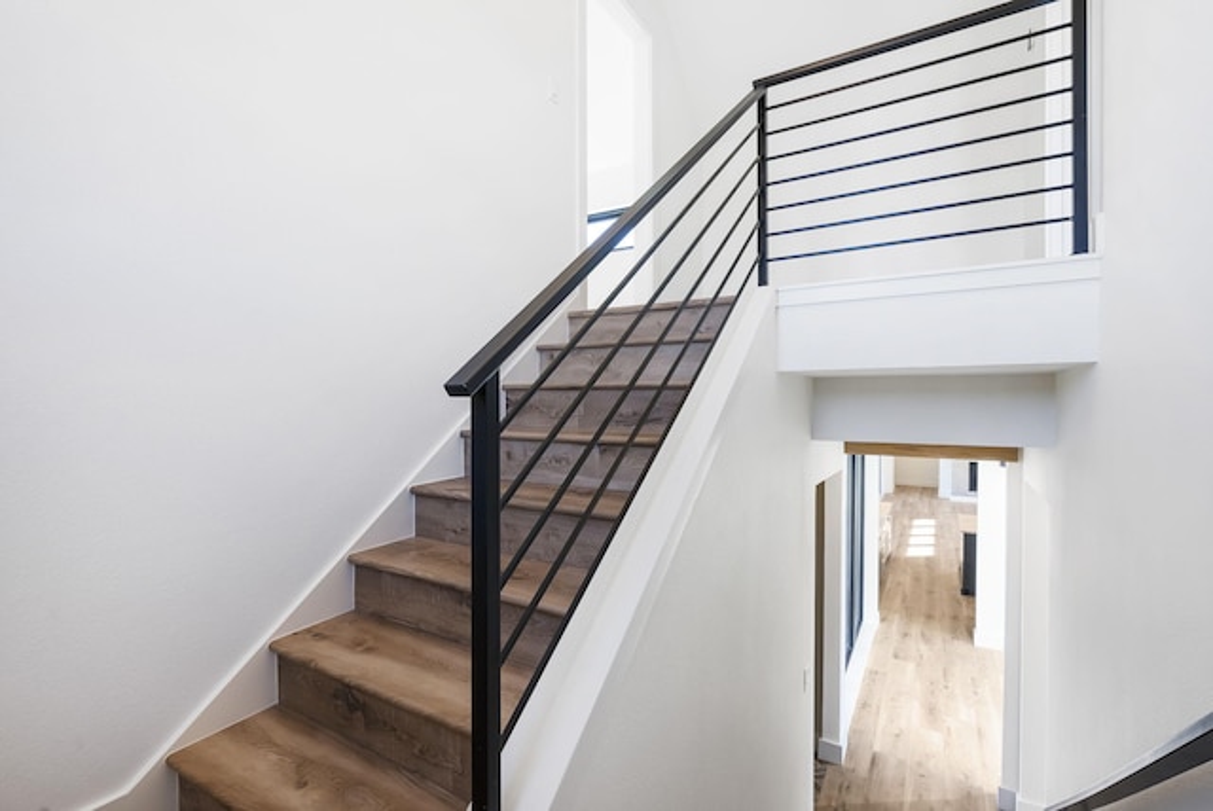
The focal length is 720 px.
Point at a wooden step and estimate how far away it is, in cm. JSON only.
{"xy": [389, 692], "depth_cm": 248.6}
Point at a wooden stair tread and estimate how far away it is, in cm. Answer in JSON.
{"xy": [397, 666], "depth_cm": 268.5}
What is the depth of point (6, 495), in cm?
222.7
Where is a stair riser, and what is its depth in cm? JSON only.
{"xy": [444, 611], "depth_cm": 288.4}
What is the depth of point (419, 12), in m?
3.586
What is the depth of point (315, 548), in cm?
310.0
